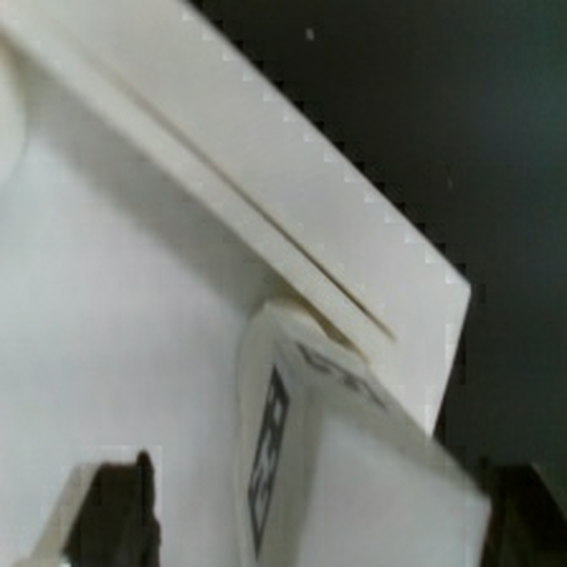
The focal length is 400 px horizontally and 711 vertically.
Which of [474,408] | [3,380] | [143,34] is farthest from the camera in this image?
[474,408]

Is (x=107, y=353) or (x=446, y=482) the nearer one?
(x=446, y=482)

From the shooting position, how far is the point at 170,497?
0.147m

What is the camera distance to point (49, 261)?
0.445ft

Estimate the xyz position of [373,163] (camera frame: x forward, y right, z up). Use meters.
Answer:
(0.155, 0.033, 0.025)

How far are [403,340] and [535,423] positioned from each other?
86 millimetres

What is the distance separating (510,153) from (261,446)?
0.437 ft

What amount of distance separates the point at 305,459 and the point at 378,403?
0.080 feet

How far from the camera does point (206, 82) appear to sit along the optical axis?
115 millimetres

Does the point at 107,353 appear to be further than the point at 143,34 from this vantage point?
Yes

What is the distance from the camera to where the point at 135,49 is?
11.1 centimetres

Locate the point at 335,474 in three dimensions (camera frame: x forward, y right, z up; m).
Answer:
(0.063, 0.008, -0.017)

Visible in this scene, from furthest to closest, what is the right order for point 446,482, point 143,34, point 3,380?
point 3,380, point 143,34, point 446,482

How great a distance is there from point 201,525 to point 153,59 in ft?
0.310

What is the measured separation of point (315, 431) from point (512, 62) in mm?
144

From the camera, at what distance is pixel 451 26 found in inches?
6.18

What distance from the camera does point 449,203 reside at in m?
0.161

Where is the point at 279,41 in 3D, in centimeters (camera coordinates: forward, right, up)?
(14.6, -0.3, 4.9)

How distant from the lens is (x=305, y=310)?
133 millimetres

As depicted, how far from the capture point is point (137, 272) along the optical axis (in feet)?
0.461

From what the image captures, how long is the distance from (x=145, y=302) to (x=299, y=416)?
0.287ft

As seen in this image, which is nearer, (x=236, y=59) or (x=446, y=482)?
(x=446, y=482)

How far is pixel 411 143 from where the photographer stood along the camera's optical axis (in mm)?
157
